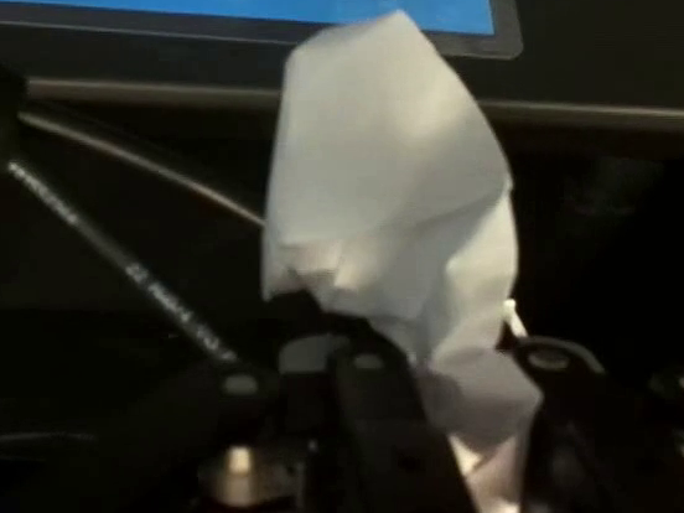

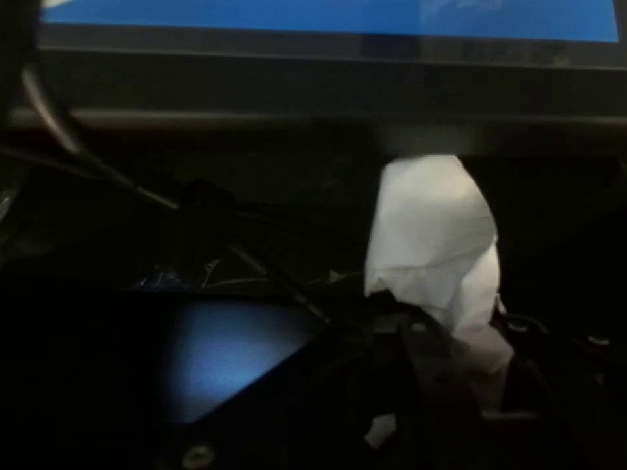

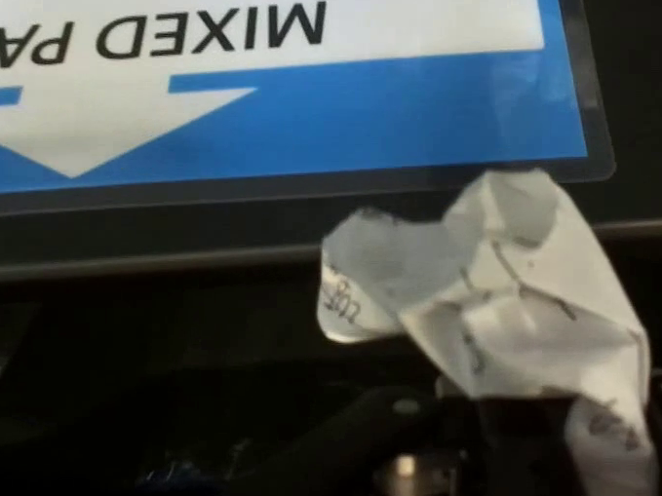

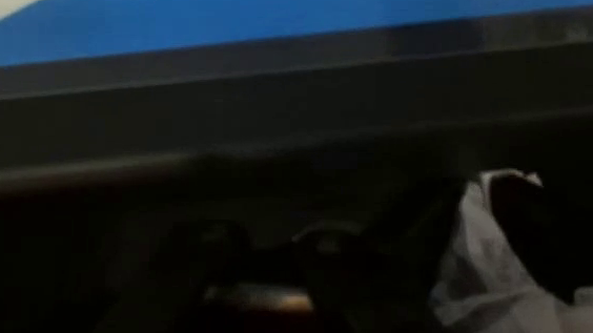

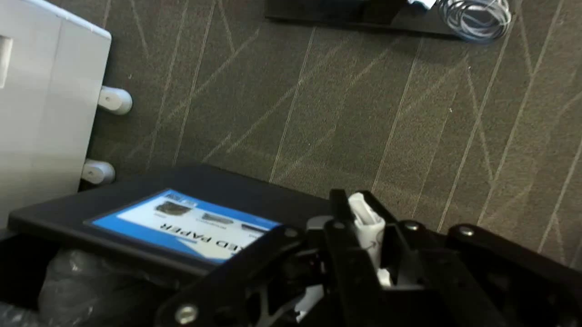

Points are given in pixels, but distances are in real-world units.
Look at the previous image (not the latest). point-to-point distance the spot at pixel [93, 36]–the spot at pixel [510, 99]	80 mm
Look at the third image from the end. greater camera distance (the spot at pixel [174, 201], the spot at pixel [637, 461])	The spot at pixel [174, 201]
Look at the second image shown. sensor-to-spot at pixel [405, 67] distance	115 mm
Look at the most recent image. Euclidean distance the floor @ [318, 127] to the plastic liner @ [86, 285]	720 mm
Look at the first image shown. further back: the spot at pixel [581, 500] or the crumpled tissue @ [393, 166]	The crumpled tissue @ [393, 166]
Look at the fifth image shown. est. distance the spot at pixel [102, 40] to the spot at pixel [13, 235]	788 mm
